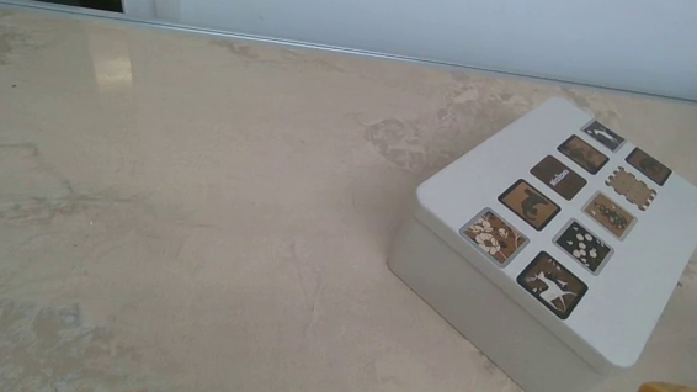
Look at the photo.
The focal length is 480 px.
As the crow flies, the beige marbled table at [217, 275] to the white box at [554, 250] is 9 in.
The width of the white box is 7 in.
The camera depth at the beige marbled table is 14 in.
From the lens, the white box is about 13 in away.
